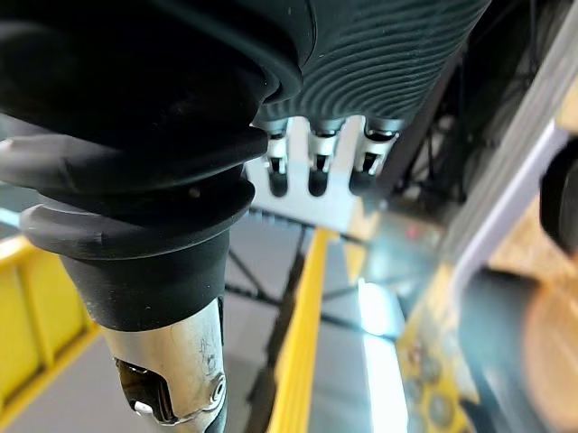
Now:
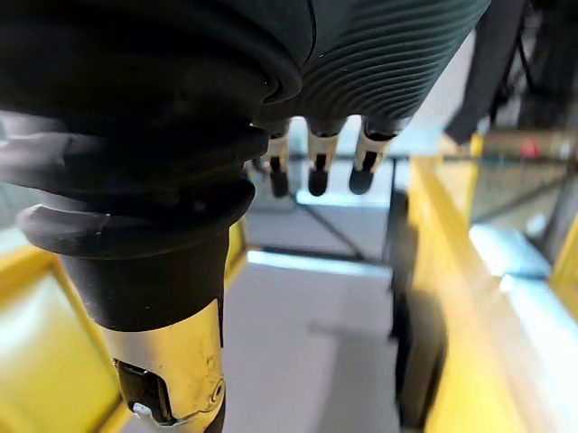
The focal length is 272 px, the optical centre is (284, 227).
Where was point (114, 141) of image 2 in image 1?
on the gripper
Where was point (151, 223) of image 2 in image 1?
on the gripper
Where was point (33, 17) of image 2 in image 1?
on the gripper
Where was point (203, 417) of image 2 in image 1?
on the gripper
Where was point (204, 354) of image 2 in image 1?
on the gripper
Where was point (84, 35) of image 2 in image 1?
on the gripper
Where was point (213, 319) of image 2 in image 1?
on the gripper
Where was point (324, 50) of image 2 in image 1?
on the gripper
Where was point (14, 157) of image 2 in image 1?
on the gripper
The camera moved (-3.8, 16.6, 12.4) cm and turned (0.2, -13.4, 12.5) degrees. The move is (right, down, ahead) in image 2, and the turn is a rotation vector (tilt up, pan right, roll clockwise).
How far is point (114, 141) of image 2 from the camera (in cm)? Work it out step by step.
In image 1: it moves with the camera, so can't triangulate
Depth by eye ≈ 4.6 cm
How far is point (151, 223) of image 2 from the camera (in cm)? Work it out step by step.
In image 1: it moves with the camera, so can't triangulate
Depth by eye ≈ 5.2 cm
